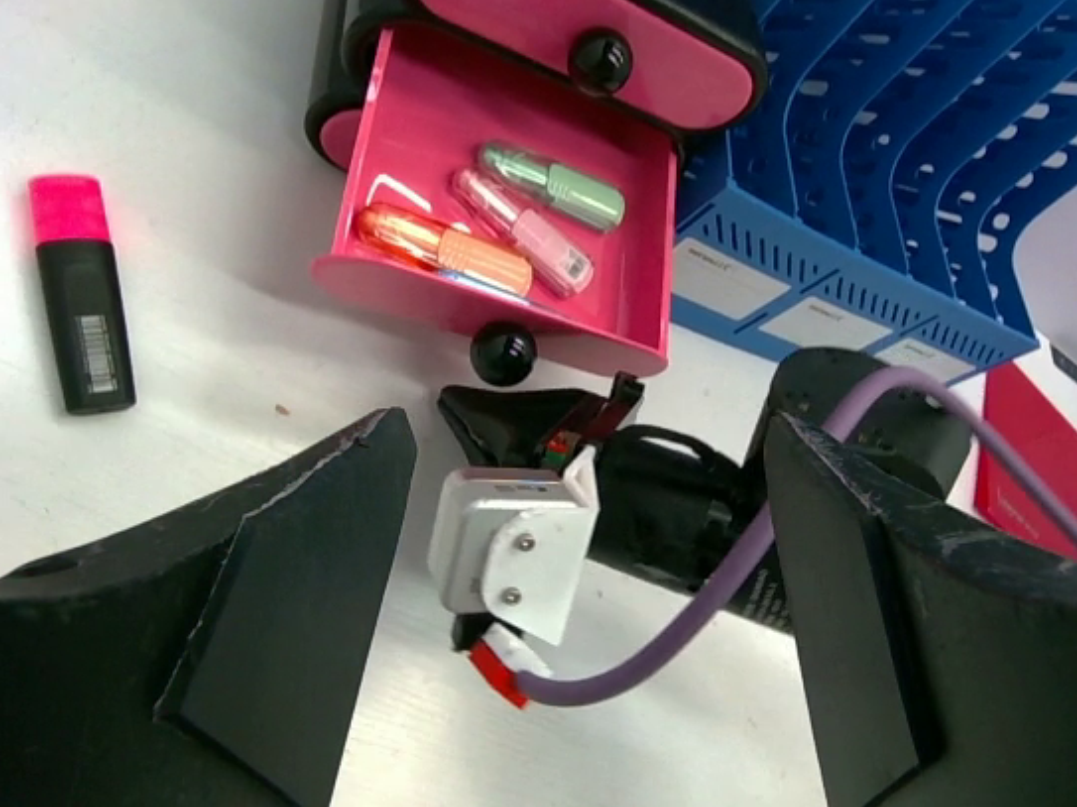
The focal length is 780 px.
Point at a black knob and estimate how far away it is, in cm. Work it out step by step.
Location: (599, 60)
Edges: (599, 30), (599, 96)
Span in the image = 96 − 30 = 66 px
Actual span ≈ 2.8 cm
Depth = focal length × actual span ÷ span in the image = 780 × 2.8 ÷ 66 = 33.1 cm
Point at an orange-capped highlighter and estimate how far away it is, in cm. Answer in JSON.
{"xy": [415, 238], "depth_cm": 35.5}
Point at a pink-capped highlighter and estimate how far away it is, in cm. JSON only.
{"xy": [70, 225], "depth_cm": 32.3}
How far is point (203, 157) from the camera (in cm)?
38.8
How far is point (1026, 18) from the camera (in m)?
0.471
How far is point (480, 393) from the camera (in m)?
0.395
